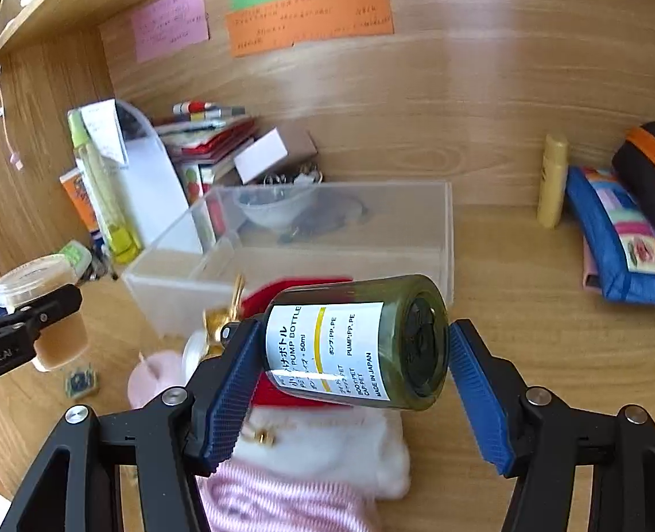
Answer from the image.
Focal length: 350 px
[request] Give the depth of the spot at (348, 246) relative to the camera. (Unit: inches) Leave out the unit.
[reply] 14.8
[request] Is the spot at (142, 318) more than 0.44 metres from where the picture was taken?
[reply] nope
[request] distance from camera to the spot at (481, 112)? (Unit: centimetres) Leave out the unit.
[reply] 33.4
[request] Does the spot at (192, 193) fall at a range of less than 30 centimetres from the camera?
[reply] nope
